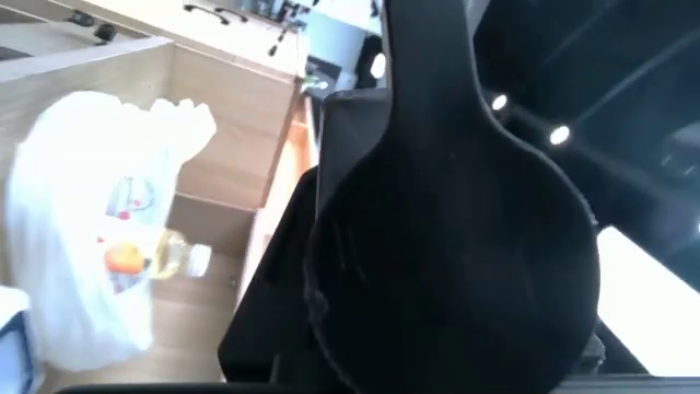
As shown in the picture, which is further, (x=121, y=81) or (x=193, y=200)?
(x=193, y=200)

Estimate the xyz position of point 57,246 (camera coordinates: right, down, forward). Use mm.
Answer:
(-288, 51, 351)

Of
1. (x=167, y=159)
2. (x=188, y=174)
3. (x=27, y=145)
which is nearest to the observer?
(x=27, y=145)

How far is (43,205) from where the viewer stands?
33.3cm

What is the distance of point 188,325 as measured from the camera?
2.119 feet

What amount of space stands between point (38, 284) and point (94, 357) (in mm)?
140

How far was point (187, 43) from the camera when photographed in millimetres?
720

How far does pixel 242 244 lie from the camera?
2.868 feet

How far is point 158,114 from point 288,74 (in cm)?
37.8

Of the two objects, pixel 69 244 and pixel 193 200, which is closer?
pixel 69 244

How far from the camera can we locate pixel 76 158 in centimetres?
33.0

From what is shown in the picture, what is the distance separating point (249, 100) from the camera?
2.548ft

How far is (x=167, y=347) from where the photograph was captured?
601 mm

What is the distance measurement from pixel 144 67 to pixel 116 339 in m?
0.42

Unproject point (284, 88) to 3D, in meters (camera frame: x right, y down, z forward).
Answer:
(-0.139, -0.234, 0.777)

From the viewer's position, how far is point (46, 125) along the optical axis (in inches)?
12.79

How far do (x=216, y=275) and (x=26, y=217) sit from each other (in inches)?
18.20

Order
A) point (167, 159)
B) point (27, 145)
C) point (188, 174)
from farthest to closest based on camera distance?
point (188, 174)
point (167, 159)
point (27, 145)

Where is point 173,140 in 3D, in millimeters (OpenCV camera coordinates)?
(-217, -68, 440)

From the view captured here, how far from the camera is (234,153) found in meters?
0.82

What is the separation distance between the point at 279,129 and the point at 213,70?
0.591ft

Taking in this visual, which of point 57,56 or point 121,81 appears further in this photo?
point 121,81

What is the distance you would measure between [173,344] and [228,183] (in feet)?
1.20
